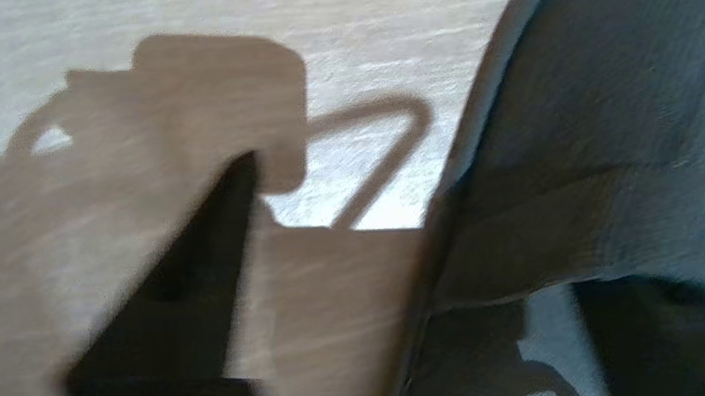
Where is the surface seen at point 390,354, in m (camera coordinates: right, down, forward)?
(0.012, 0.049, 0.143)

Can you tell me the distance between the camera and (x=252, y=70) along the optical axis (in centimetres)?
12.8

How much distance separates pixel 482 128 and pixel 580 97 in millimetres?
29

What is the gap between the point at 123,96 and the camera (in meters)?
0.12

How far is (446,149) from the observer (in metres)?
0.14

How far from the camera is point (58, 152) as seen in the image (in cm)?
12.3

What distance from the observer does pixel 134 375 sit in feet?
0.21

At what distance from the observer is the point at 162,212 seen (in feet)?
0.42

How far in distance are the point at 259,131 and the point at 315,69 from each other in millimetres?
24

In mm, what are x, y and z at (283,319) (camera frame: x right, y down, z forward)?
(-21, 36, 138)

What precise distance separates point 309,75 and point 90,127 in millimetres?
61

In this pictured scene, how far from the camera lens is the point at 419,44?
132mm

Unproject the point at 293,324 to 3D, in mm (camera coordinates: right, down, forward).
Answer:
(-17, 38, 139)

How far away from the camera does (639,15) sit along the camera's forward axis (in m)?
0.13

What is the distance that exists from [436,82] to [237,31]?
5.9 cm

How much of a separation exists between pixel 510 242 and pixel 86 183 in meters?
0.12

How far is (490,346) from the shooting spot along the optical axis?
127 millimetres
